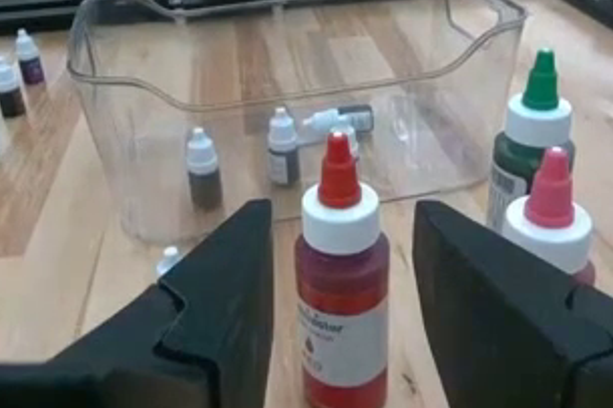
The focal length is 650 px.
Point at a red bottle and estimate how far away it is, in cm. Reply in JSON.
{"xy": [342, 286], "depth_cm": 22.5}
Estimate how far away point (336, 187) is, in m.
0.22
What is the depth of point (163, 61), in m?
0.42
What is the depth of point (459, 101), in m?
0.36
